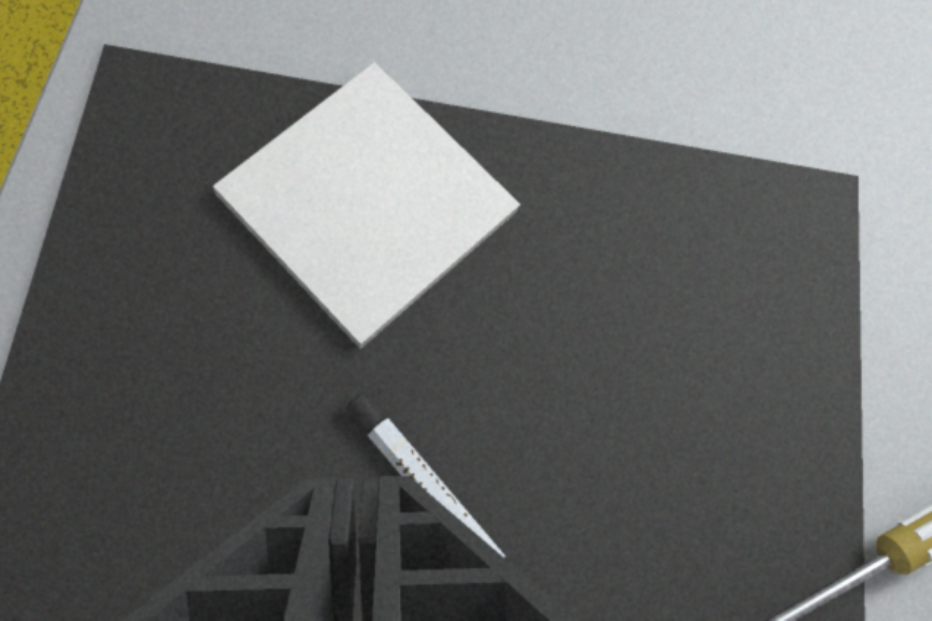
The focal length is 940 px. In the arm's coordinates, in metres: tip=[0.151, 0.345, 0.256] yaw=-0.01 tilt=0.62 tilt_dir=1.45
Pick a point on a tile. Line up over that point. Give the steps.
Tile: at (367, 202)
Going straight down, the gripper lands at: (343, 563)
Gap right in the image ~ 0.008 m
Gap up in the image ~ 0.114 m
Image right, in the arm's axes = (cos(yaw), sin(yaw)) = (cos(-0.01), sin(-0.01)) = (1.000, -0.010)
Image up, in the arm's axes = (-sin(yaw), cos(yaw)) = (0.010, 1.000)
Move = gap right * image right + gap up * image up = 0.008 * (1.000, -0.010) + 0.114 * (0.010, 1.000) = (0.009, 0.114) m
Target = tip + move = (0.151, 0.345) + (0.009, 0.114) = (0.160, 0.459) m
Distance to move = sqrt(0.009**2 + 0.114**2) = 0.114 m
Lined up already (within 0.02 m)? 0.114 >= 0.02, so no
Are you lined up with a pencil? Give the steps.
Pencil: at (408, 459)
Going straight down, the gripper lands at: (343, 563)
Gap right in the image ~ 0.020 m
Gap up in the image ~ 0.029 m
Image right, in the arm's axes = (cos(yaw), sin(yaw)) = (cos(-0.01), sin(-0.01)) = (1.000, -0.010)
Image up, in the arm's axes = (-sin(yaw), cos(yaw)) = (0.010, 1.000)
Move = gap right * image right + gap up * image up = 0.020 * (1.000, -0.010) + 0.029 * (0.010, 1.000) = (0.020, 0.029) m
Target = tip + move = (0.151, 0.345) + (0.020, 0.029) = (0.171, 0.374) m
Distance to move = sqrt(0.020**2 + 0.029**2) = 0.035 m
Lined up (within 0.02 m)? 0.035 >= 0.02, so no
